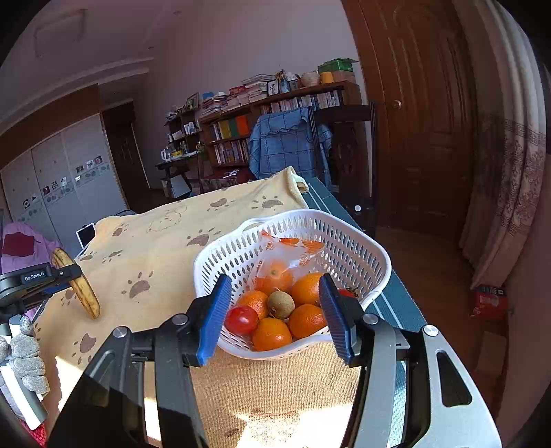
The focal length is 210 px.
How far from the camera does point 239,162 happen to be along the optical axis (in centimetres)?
202.5

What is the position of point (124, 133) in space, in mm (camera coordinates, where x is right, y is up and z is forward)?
(-3785, 2368, 4076)

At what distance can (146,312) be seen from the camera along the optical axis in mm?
249

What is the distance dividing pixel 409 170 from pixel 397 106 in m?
0.447

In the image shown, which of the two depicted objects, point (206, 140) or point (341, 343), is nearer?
point (341, 343)

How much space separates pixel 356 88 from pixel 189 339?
1.533 meters

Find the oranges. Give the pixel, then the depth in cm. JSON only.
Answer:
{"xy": [272, 333], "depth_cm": 16.4}

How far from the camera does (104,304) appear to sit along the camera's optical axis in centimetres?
26.4

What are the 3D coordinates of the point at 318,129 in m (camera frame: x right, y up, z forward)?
(0.270, 0.573, 1.154)

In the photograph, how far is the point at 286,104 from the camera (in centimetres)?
140.5

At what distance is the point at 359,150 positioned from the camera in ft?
4.050

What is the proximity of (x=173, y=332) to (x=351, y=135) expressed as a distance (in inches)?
48.38

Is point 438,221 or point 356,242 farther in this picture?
point 438,221

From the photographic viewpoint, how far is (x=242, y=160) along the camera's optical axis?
198.7cm

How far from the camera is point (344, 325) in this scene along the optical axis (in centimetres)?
7.5

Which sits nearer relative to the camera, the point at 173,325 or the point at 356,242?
the point at 173,325

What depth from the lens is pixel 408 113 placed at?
102.6 centimetres

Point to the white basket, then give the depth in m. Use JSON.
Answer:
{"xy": [344, 238], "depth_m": 0.226}

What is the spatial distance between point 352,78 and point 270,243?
4.564 ft
